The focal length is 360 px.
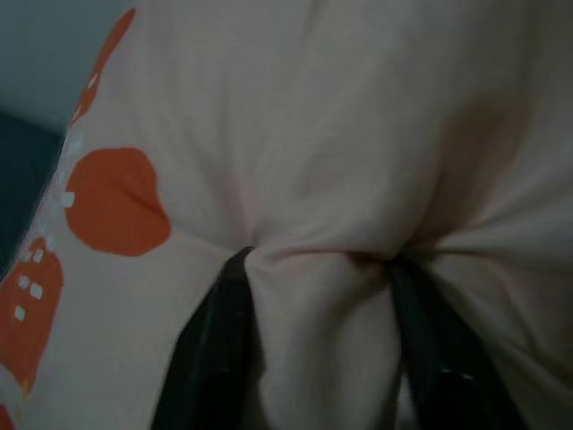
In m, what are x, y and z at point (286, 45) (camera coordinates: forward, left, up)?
(0.095, 0.000, 0.043)

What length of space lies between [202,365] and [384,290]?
46 millimetres

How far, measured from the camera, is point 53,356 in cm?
12.7

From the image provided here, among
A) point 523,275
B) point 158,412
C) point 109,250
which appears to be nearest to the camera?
point 158,412

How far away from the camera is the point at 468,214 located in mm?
92

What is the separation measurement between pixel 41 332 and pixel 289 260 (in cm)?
11.5

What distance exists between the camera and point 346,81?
0.081m

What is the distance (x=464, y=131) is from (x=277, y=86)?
0.047 meters

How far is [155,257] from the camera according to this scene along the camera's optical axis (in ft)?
0.394

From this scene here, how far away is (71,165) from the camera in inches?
6.18

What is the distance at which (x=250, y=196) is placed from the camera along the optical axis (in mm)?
102

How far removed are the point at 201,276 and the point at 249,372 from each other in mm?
43

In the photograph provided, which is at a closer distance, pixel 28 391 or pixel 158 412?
pixel 158 412

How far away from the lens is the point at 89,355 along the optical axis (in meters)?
0.114

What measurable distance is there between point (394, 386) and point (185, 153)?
0.088m

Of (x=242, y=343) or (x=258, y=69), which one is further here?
(x=258, y=69)

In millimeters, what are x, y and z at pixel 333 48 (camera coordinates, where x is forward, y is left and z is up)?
(85, -11, 38)

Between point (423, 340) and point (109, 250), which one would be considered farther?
point (109, 250)

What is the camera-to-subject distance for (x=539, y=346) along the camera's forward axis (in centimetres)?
8.6

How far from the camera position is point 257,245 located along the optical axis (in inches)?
4.04

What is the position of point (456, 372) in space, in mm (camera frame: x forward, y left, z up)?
(67, -32, -30)

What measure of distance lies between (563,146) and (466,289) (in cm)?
3.9

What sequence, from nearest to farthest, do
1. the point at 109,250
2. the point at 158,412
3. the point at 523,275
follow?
the point at 158,412, the point at 523,275, the point at 109,250
